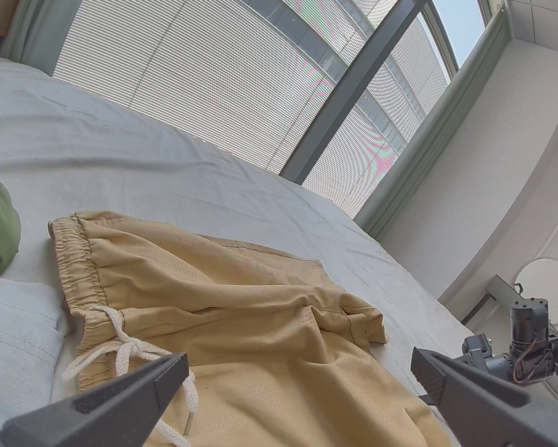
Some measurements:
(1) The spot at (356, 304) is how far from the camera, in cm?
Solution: 29.9 cm
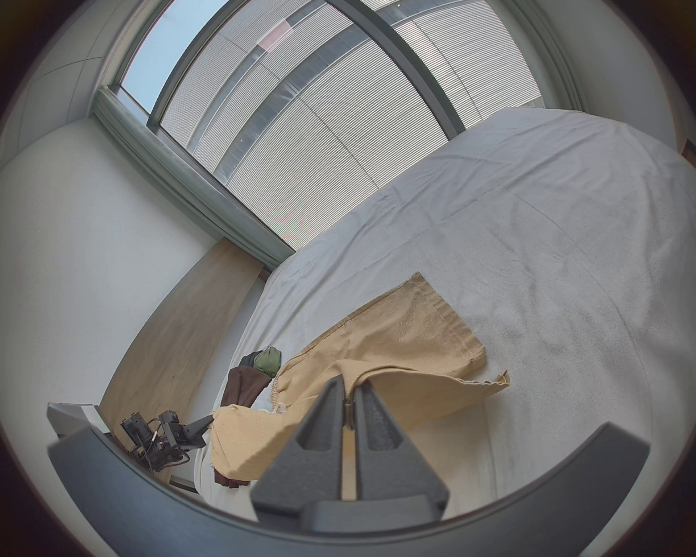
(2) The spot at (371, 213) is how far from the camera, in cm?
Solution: 82.1 cm
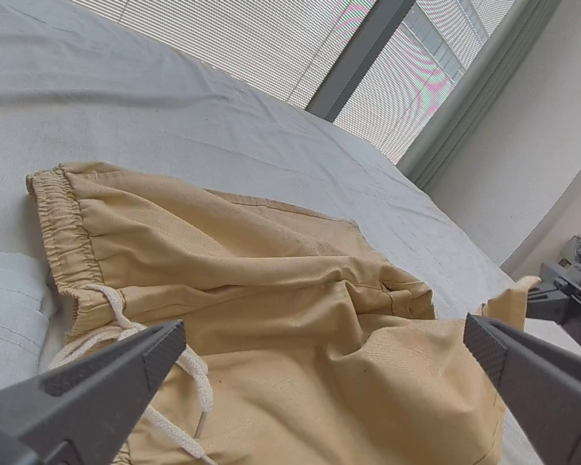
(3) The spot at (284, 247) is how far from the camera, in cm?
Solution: 30.9 cm
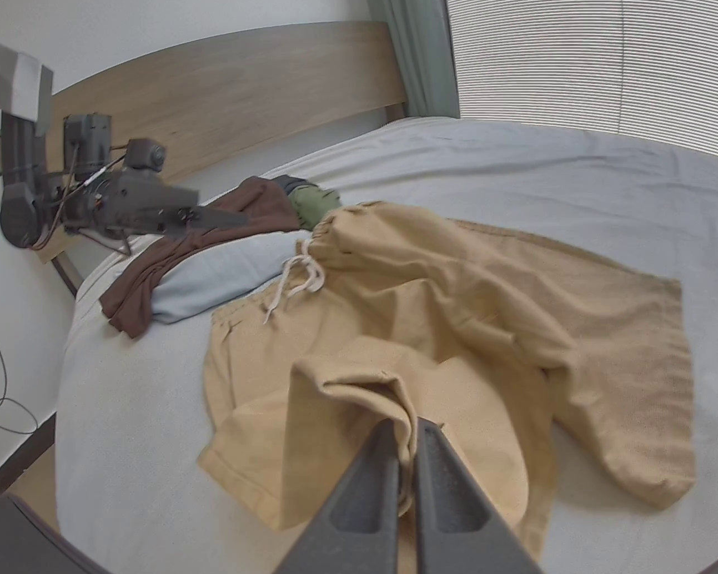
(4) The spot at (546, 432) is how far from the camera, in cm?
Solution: 14.2 cm
